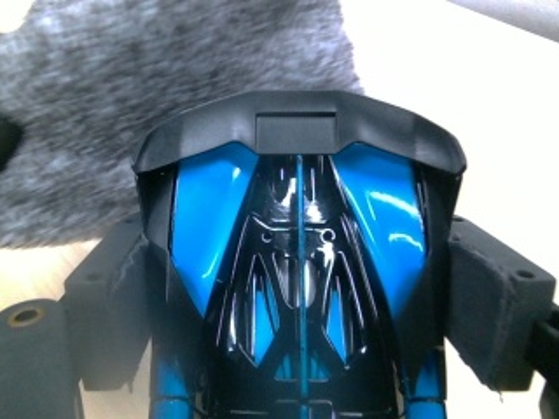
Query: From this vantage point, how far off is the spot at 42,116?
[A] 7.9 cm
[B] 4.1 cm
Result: A
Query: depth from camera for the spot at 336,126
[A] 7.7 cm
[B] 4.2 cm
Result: A
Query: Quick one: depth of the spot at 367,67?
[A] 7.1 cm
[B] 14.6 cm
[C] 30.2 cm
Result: C
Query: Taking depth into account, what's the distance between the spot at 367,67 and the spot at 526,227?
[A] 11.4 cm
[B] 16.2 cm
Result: B
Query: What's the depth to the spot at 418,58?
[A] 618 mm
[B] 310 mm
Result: B
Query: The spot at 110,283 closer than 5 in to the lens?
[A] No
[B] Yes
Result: B
